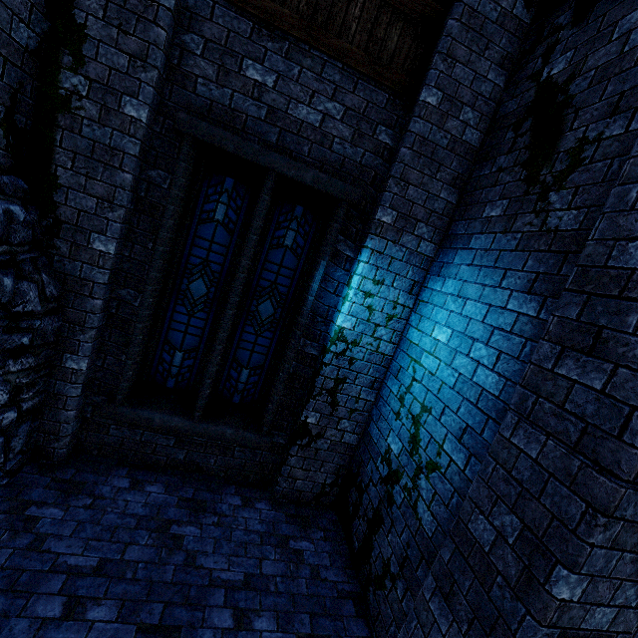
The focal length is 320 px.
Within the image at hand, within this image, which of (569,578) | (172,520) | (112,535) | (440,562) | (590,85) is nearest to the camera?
(569,578)

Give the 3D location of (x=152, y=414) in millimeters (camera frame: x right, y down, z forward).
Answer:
(-2280, 1300, 4355)

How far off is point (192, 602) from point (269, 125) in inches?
208

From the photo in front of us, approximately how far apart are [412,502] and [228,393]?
9.76 feet

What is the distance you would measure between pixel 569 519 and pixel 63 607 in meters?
4.04

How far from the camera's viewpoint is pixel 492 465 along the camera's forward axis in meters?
2.37

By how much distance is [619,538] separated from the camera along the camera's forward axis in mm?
1746

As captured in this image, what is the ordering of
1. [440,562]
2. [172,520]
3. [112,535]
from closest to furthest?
[440,562], [112,535], [172,520]

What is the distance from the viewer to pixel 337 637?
10.9 ft

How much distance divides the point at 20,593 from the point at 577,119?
21.5ft

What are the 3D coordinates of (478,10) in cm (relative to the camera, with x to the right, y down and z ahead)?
(189, -365, 377)

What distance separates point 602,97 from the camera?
109 inches

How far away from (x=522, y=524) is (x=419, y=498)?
5.01 ft

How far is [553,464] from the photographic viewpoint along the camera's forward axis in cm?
197

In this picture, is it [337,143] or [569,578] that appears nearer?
[569,578]

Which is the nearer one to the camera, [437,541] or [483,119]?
[437,541]

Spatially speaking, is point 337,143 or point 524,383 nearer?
point 524,383

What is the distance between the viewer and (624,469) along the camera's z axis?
166 centimetres

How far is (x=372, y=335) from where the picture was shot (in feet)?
14.7

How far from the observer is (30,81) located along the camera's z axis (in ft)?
10.6

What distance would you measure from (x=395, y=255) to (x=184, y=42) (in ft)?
11.3

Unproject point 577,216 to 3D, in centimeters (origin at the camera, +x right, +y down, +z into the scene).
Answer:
(215, -85, 265)

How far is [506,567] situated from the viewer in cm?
205
